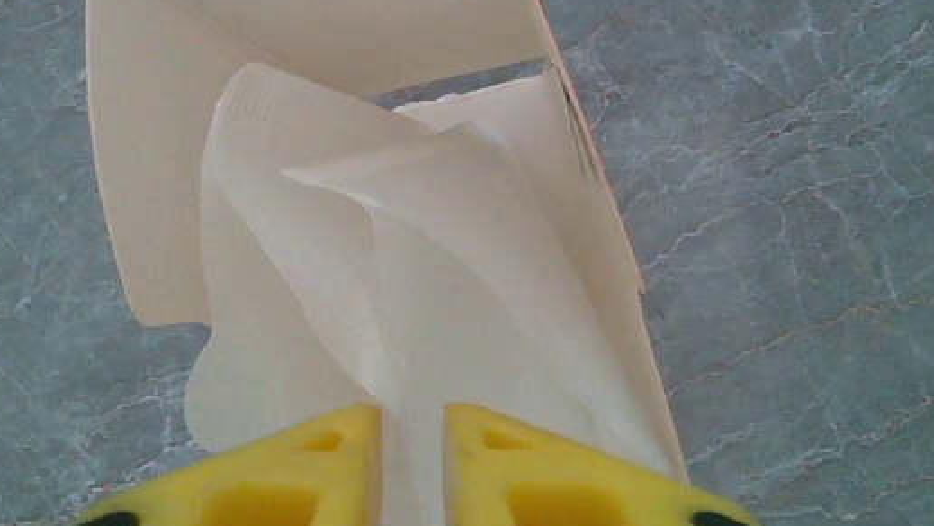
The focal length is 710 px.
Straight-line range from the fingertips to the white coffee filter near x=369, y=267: 1.0 in.
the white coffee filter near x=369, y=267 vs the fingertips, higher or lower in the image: Higher.
